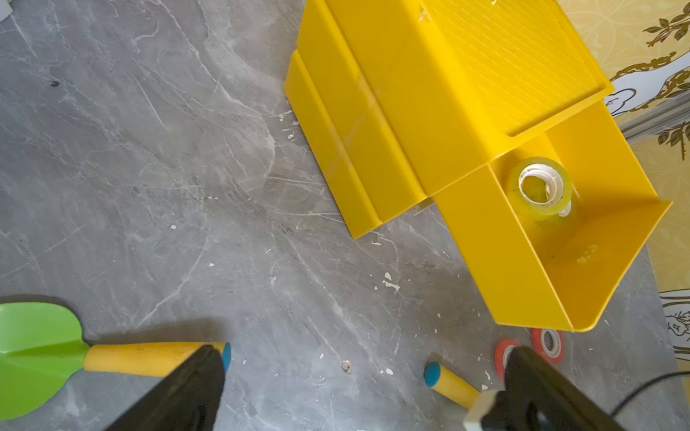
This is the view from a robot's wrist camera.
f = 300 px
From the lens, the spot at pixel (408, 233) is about 40.2 cm away.
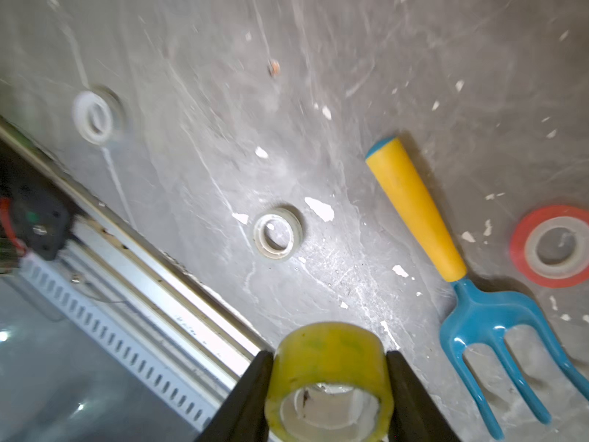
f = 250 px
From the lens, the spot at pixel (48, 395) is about 33.7 cm away.
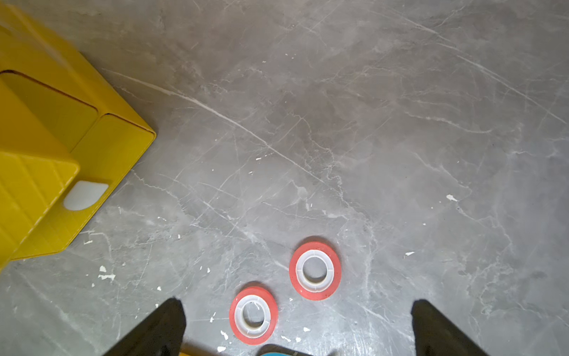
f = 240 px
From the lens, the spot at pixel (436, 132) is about 24.9 cm away.
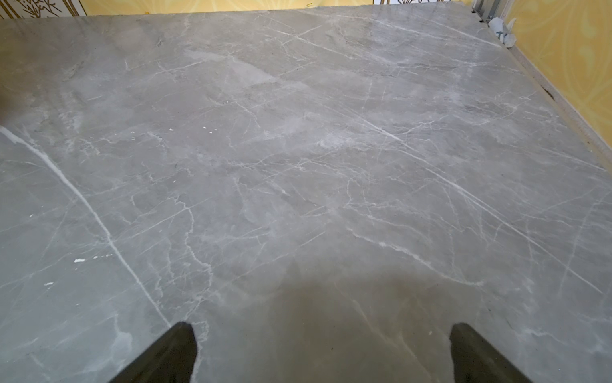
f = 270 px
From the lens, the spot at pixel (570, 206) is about 18.4 cm away.
